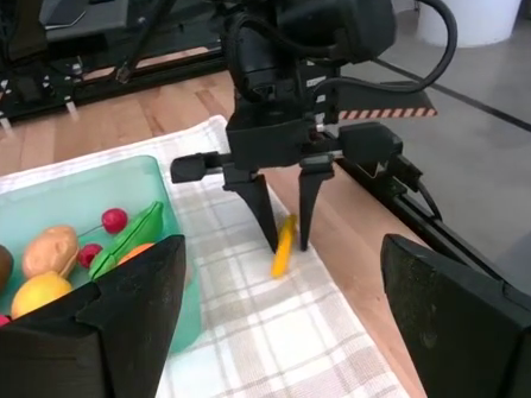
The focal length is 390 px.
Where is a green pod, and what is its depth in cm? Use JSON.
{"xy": [143, 231], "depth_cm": 35.2}
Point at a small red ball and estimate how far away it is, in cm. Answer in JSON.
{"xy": [113, 218], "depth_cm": 38.3}
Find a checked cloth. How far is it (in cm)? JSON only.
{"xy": [285, 345], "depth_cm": 27.4}
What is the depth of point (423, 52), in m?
3.112
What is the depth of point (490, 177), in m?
1.769
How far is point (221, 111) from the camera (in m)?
0.604
